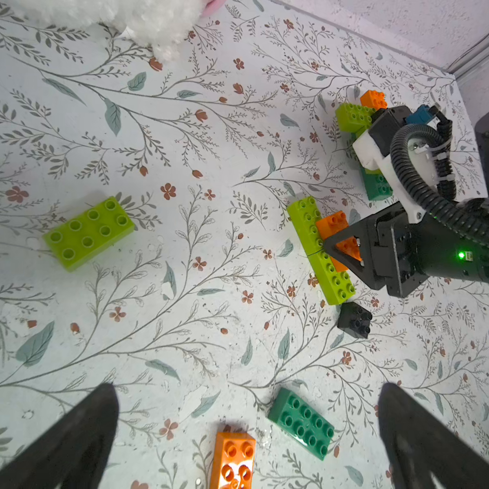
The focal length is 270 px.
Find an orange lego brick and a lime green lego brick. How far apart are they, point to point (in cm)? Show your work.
Orange lego brick: pixel (231, 469), depth ≈ 23.1 cm
Lime green lego brick: pixel (76, 241), depth ≈ 22.9 cm
Gap across the image ≈ 22.2 cm
Depth gap = 23.1 - 22.9 = 0.2 cm
Total distance = sqrt(gap across the image^2 + depth gap^2) = sqrt(22.2^2 + 0.2^2) = 22.2 cm
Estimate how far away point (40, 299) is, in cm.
22.5
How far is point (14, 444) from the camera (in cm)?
19.6
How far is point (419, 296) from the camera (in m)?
0.422
